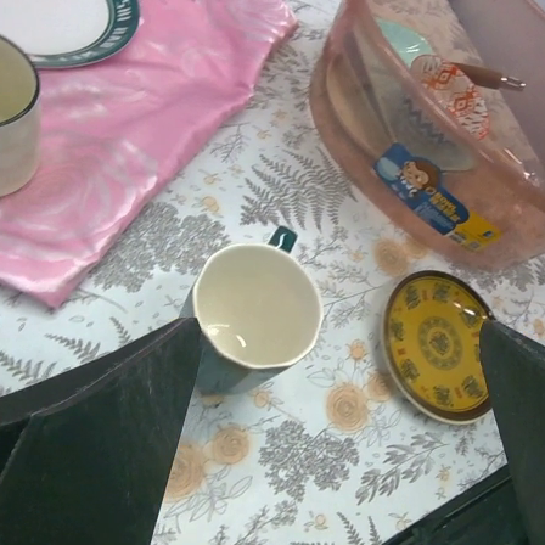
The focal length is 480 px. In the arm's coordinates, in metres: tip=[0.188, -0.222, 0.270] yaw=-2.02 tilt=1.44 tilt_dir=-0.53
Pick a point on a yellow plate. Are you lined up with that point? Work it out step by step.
Yellow plate: pixel (434, 315)
Where the gripper would land if it went straight down: (170, 458)
Gap right in the image ~ 0.232 m
Gap up in the image ~ 0.156 m
Image right, in the arm's axes = (cos(yaw), sin(yaw)) = (cos(-2.02), sin(-2.02)) = (-0.434, -0.901)
Image up, in the arm's axes = (-sin(yaw), cos(yaw)) = (0.901, -0.434)
Move = gap right * image right + gap up * image up = 0.232 * (-0.434, -0.901) + 0.156 * (0.901, -0.434) = (0.040, -0.277) m
New position = tip + move = (0.188, -0.222) + (0.040, -0.277) = (0.228, -0.499) m
Distance to move = sqrt(0.040**2 + (-0.277)**2) = 0.280 m
Lined up (within 0.02 m)? 0.280 >= 0.02, so no
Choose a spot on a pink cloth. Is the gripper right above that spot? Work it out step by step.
Pink cloth: pixel (127, 118)
Where the gripper would land if it went straight down: (170, 458)
Gap right in the image ~ -0.093 m
Gap up in the image ~ 0.274 m
Image right, in the arm's axes = (cos(yaw), sin(yaw)) = (cos(-2.02), sin(-2.02)) = (-0.434, -0.901)
Image up, in the arm's axes = (-sin(yaw), cos(yaw)) = (0.901, -0.434)
Move = gap right * image right + gap up * image up = -0.093 * (-0.434, -0.901) + 0.274 * (0.901, -0.434) = (0.287, -0.035) m
New position = tip + move = (0.188, -0.222) + (0.287, -0.035) = (0.475, -0.257) m
Distance to move = sqrt(0.287**2 + (-0.035)**2) = 0.289 m
Lined up (within 0.02 m)? 0.289 >= 0.02, so no
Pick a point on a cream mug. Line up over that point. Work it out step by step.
Cream mug: pixel (0, 76)
Where the gripper would land if it went straight down: (170, 458)
Gap right in the image ~ -0.172 m
Gap up in the image ~ 0.223 m
Image right, in the arm's axes = (cos(yaw), sin(yaw)) = (cos(-2.02), sin(-2.02)) = (-0.434, -0.901)
Image up, in the arm's axes = (-sin(yaw), cos(yaw)) = (0.901, -0.434)
Move = gap right * image right + gap up * image up = -0.172 * (-0.434, -0.901) + 0.223 * (0.901, -0.434) = (0.276, 0.058) m
New position = tip + move = (0.188, -0.222) + (0.276, 0.058) = (0.464, -0.164) m
Distance to move = sqrt(0.276**2 + 0.058**2) = 0.282 m
Lined up to begin with (within 0.02 m)? 0.282 >= 0.02, so no
